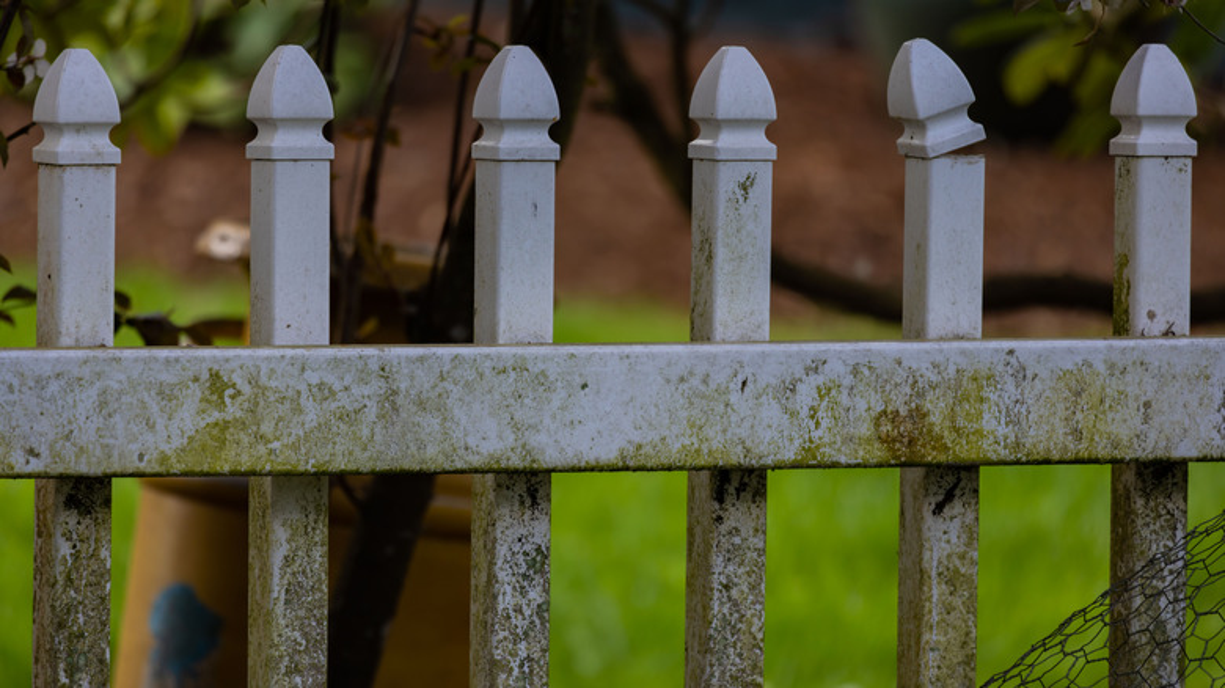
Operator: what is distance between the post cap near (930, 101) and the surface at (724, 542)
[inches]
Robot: 10.1 in
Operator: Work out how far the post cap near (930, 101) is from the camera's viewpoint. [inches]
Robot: 44.4 in
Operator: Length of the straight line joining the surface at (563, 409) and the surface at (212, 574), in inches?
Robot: 17.3 in
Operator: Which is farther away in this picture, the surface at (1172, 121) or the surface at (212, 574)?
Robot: The surface at (212, 574)
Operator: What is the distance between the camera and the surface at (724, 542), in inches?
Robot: 44.2 in
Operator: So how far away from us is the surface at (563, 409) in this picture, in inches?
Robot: 42.2 in
